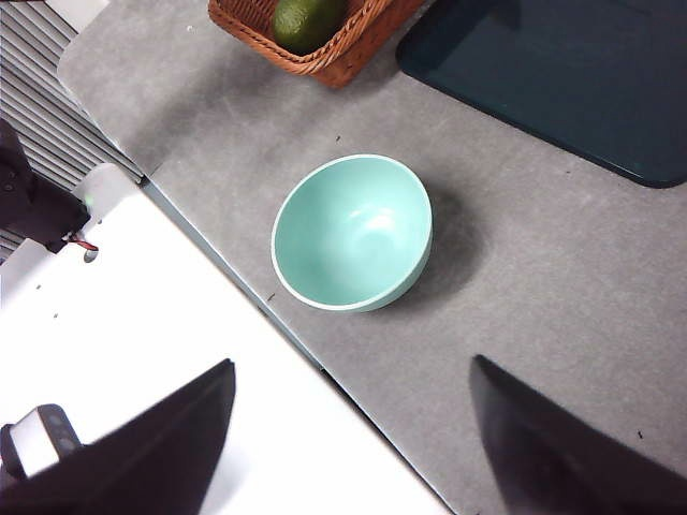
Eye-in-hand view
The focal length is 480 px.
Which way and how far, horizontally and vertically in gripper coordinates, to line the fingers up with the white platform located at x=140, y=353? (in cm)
18.8 cm to the left / 16.5 cm down
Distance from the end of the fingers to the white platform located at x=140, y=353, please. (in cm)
approximately 36.6 cm
